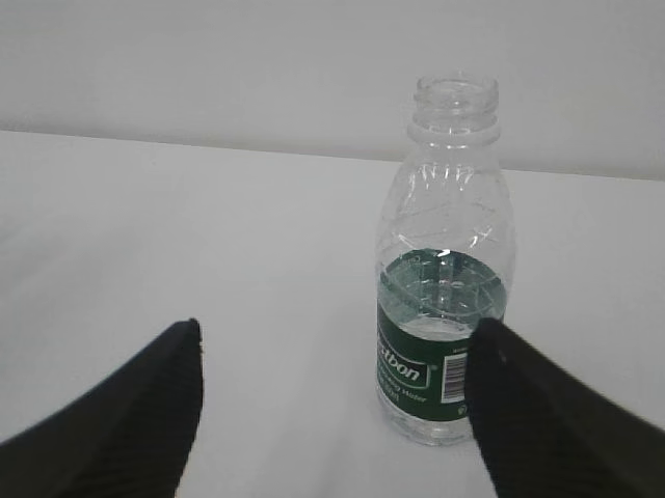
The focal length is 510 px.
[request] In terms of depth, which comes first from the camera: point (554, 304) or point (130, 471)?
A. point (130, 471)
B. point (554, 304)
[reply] A. point (130, 471)
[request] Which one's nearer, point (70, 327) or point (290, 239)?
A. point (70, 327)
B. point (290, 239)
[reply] A. point (70, 327)
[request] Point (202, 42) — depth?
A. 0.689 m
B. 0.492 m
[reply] B. 0.492 m
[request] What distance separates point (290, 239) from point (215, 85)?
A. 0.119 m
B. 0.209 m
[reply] B. 0.209 m
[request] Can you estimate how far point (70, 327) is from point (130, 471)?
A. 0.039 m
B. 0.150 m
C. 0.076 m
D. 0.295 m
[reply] D. 0.295 m
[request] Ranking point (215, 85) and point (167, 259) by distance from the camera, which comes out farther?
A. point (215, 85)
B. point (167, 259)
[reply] A. point (215, 85)
